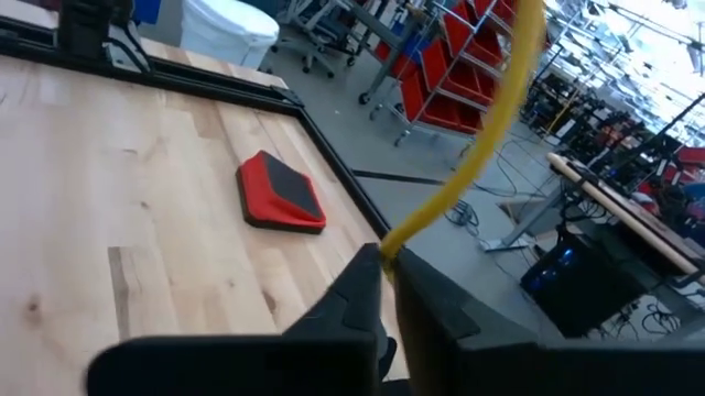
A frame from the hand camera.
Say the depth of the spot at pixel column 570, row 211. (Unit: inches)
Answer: It's roughly 96.8 inches from the lens.
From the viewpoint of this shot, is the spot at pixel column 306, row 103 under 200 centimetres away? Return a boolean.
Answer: false
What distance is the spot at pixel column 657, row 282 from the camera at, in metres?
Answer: Estimated at 1.992 metres.
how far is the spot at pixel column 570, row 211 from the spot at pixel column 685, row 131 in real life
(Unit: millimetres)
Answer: About 1254 millimetres, straight-line.
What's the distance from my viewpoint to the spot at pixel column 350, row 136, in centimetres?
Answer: I'd say 289.4 centimetres.
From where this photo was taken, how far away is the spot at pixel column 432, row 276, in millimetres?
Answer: About 83 millimetres.
